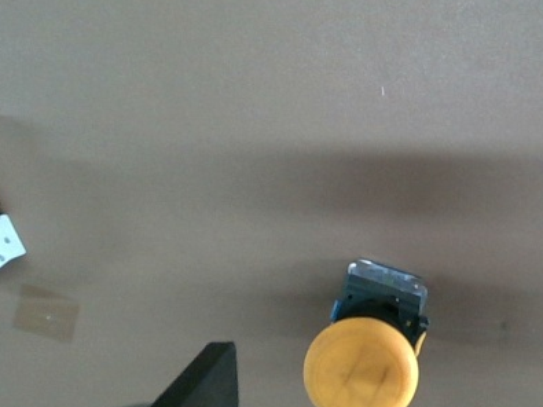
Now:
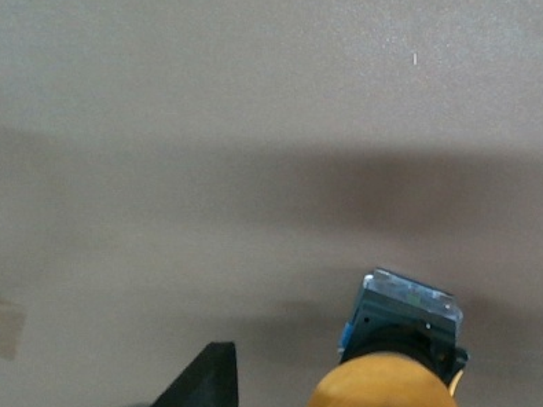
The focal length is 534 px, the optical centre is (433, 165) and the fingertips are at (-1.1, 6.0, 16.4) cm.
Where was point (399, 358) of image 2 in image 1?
[372, 320]
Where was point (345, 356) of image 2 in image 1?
[334, 321]
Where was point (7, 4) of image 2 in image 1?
[57, 60]
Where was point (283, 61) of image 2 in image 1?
[278, 96]
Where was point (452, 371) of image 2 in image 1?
[417, 334]
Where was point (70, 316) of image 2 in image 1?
[115, 306]
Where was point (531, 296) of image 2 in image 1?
[484, 275]
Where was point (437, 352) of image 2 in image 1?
[404, 319]
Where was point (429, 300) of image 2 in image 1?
[401, 281]
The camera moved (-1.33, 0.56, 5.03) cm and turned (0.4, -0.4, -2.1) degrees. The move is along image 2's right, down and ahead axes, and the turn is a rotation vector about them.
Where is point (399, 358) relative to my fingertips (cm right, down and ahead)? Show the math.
In image 1: (372, 320)
Lens distortion: small
With the camera's turn undone = (372, 320) rotated by (-0.4, 0.4, 2.1) degrees = (370, 322)
Parallax in y = 322 - 358 = -36 px
Pixels from centre = 322 - 165 = 157 px
Depth = (focal length * move down - pixels from centre * move ahead) / parallax = (534 * 0.56 - 157 * 5.03) / (-36) = (299.04 - 789.71) / (-36) = -490.67 / (-36) = 13.6 cm
Right of the camera = (x - centre x) * depth / focal length = (399 - 433) * 13.6 / 534 = -0.9 cm
Down from the camera = (y - centre y) * depth / focal length = (358 - 165) * 13.6 / 534 = 4.9 cm
From the fingertips = (right, down, depth) - fingertips = (-0.9, 4.9, 13.6) - (-1.1, 6.0, 16.4) = (0.2, -1.1, -2.8) cm
Would the fingertips close on that exact spot? maybe
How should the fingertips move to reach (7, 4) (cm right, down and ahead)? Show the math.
In image 1: (57, 60)
Lens distortion: small
With the camera's turn undone = (57, 60) rotated by (-0.4, 0.4, 2.1) degrees = (67, 51)
Parallax in x = 67 - 7 = 60 px
Pixels from centre = 67 - 433 = -366 px
Depth = (focal length * move right - pixels from centre * move ahead) / parallax = (534 * (-1.33) - (-366) * 5.03) / 60 = (-710.22 - (-1840.98)) / 60 = 1130.76 / 60 = 18.8 cm
Right of the camera ~ -15.2 cm
Down from the camera ~ -5.7 cm
From the fingertips = (right, down, depth) - fingertips = (-15.2, -5.7, 18.8) - (-1.1, 6.0, 16.4) = (-14.1, -11.7, 2.4) cm
Would the fingertips close on that exact spot? no
